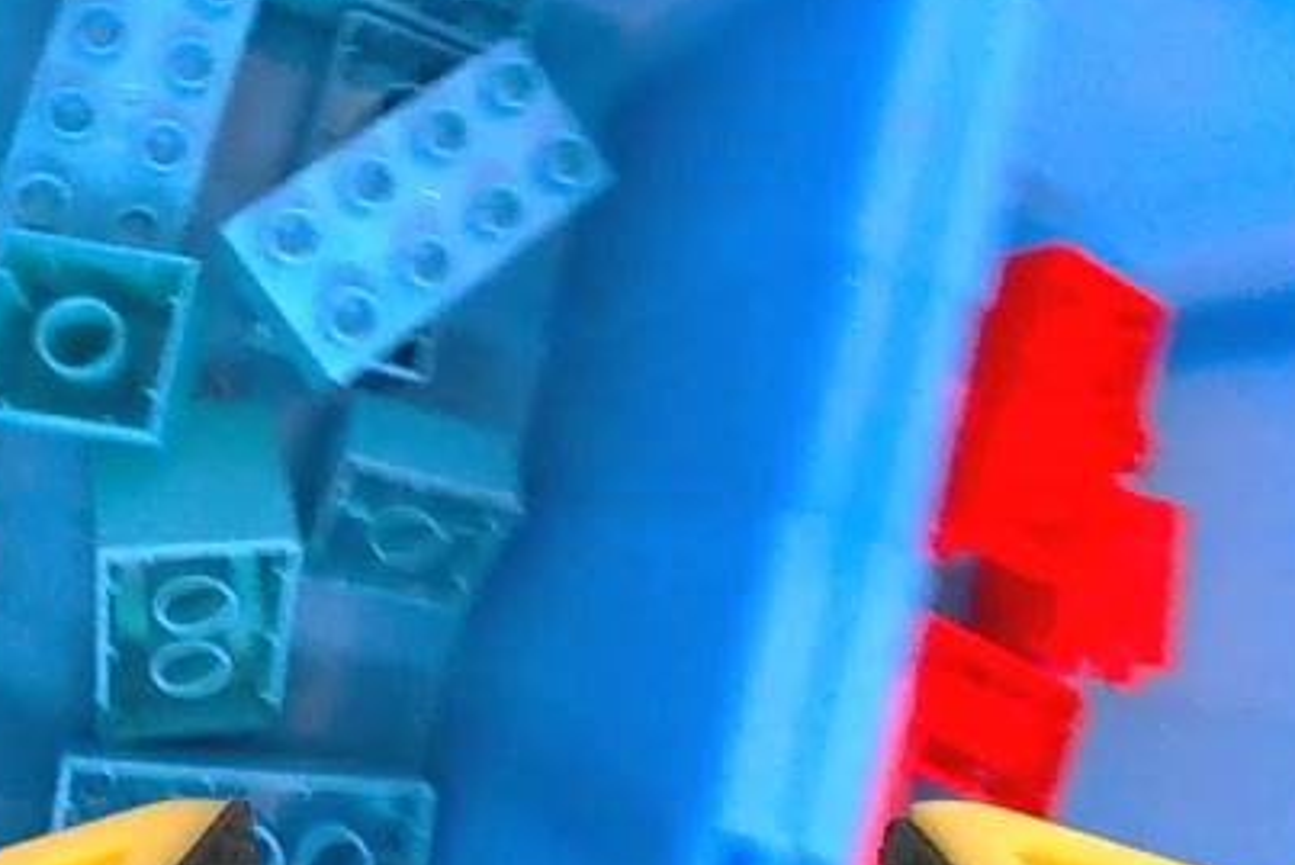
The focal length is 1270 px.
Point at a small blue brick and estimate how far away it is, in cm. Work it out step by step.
Location: (142, 49)
Opposite edges: (36, 68), (215, 131)
Apparent size = √((215 - 36)² + (131 - 68)²) = 190 px
Physical size ≈ 3.1 cm
Distance = focal length × physical size / apparent size = 1270 × 3.1 / 190 = 20.7 cm
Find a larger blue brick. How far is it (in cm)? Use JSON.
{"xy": [345, 840], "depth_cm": 22.0}
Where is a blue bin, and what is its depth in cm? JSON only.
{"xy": [914, 1], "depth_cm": 17.2}
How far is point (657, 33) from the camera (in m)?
0.258
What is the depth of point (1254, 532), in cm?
27.5
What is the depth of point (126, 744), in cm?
21.7
